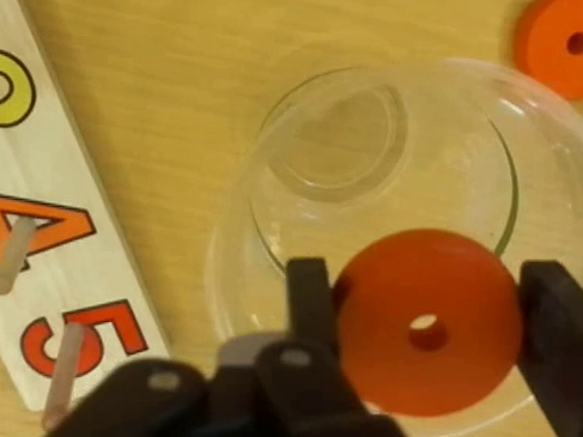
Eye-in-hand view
Tell me the distance between the camera and the spot at (80, 101). Use centimeters. Roughly is fine. -> 28 cm or so.
Tell me the distance between the camera and the spot at (269, 416). Use centimeters. Roughly is fine. -> Estimated at 12 cm.
If I drew a straight line from the spot at (530, 17) to the spot at (484, 358), how long would it be, in centimeters? Roughly is fine. -> Just about 15 cm.
I'd like the distance from the camera to the spot at (530, 17). Use centimeters. Roughly is fine. -> Depth: 28 cm.
Guess how far the spot at (98, 407) is from the lens. Use centimeters. Roughly is fine. -> About 11 cm.
Compute the depth of the spot at (97, 46) in camera coordinates. Use centimeters. Roughly is fine. -> 28 cm.
From where this photo was taken, how far away is the spot at (390, 366), in centimeters? Roughly is fine. -> 18 cm or so.
